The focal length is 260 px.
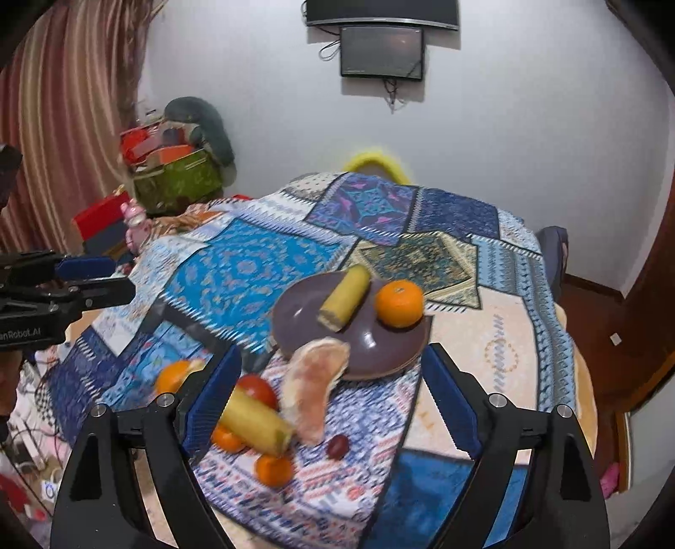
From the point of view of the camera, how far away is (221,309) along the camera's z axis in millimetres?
346

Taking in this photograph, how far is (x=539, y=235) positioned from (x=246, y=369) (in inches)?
58.85

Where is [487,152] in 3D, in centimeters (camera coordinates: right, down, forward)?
(79.1, -64.0, 101.6)

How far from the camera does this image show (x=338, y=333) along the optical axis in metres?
0.31

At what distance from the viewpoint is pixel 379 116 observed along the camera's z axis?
110.2cm

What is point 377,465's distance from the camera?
7.59 inches

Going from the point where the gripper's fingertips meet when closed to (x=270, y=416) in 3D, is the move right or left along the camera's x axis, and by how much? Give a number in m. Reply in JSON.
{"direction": "left", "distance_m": 0.050}

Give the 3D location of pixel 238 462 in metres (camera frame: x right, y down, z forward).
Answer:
(-0.086, 0.172, 0.191)

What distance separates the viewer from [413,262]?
0.42 meters

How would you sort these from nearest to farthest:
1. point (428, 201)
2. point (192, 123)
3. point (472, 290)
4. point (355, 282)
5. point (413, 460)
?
point (413, 460) < point (355, 282) < point (472, 290) < point (428, 201) < point (192, 123)

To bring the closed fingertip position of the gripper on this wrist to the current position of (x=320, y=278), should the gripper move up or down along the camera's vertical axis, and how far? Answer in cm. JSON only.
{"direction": "up", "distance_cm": 3.8}

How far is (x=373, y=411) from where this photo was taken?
9.26 inches

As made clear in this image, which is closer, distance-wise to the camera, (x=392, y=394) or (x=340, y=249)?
(x=392, y=394)

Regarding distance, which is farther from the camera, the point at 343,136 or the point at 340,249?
the point at 343,136

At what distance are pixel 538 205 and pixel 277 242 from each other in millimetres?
1415

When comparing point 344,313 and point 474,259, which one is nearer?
point 344,313

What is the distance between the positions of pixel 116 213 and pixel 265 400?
1003 mm

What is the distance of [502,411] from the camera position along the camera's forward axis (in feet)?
0.20

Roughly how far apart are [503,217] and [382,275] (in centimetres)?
35.6

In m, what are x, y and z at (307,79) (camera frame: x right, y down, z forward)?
(-0.115, -1.043, 1.062)

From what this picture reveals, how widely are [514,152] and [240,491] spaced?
1.53 meters

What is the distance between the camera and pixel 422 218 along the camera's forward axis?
1.786ft

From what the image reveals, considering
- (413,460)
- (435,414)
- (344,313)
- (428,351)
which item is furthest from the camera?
(344,313)

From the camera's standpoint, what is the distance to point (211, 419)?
2.89 inches

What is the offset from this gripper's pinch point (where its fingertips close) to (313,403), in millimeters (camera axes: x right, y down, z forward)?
(-17, 78, 95)

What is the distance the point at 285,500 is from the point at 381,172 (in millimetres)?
1375

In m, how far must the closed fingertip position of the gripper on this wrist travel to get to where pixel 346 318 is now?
0.18
